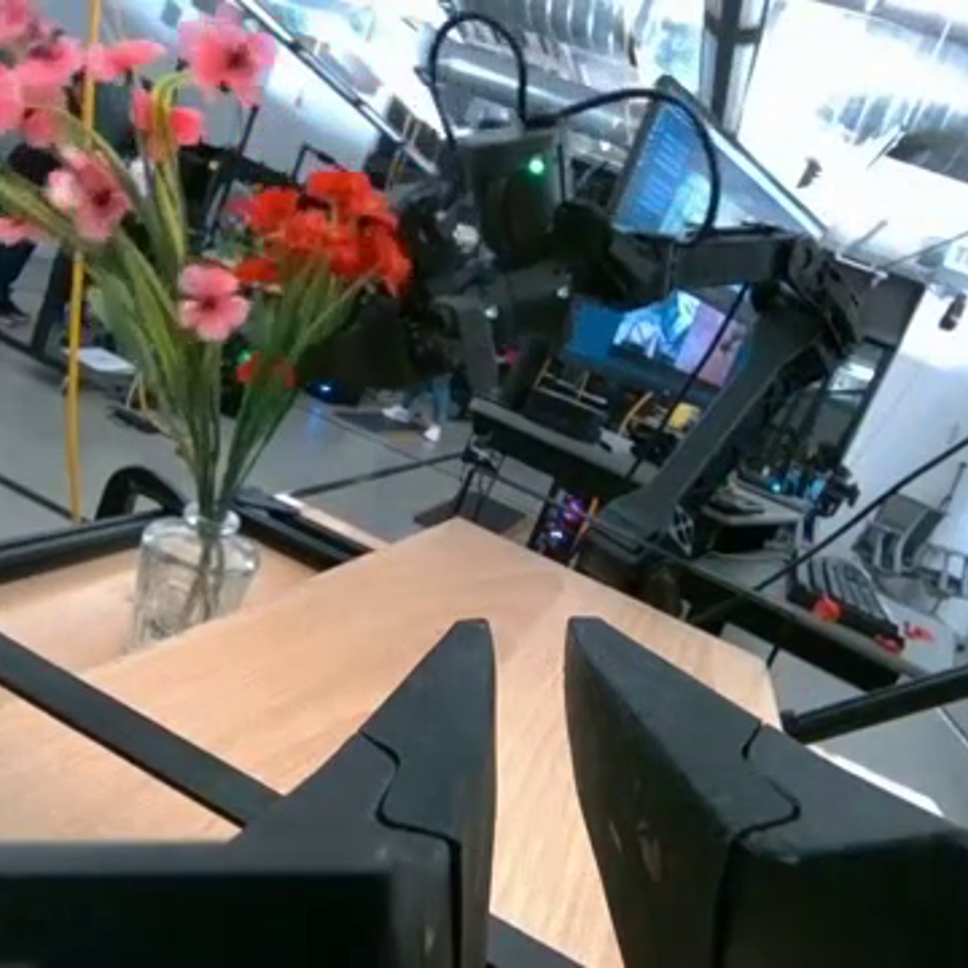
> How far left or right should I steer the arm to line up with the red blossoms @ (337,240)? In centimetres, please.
It comes to 6.9 cm to the left.
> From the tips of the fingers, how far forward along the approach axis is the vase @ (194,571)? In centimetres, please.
36.1 cm.
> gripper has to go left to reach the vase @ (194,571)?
Yes.
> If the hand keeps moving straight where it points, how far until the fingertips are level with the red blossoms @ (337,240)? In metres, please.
About 0.397 m, forward only.
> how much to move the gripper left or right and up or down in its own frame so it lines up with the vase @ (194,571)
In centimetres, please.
It's 15.5 cm to the left and 15.9 cm down.
